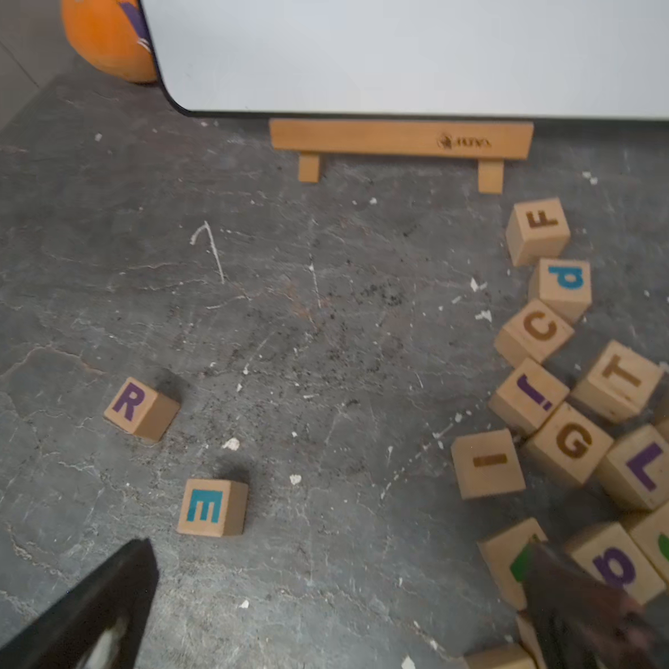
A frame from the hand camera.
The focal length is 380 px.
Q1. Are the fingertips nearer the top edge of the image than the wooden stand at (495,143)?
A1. no

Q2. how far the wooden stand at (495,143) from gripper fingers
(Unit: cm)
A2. roughly 26.1 centimetres

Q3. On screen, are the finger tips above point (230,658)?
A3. yes

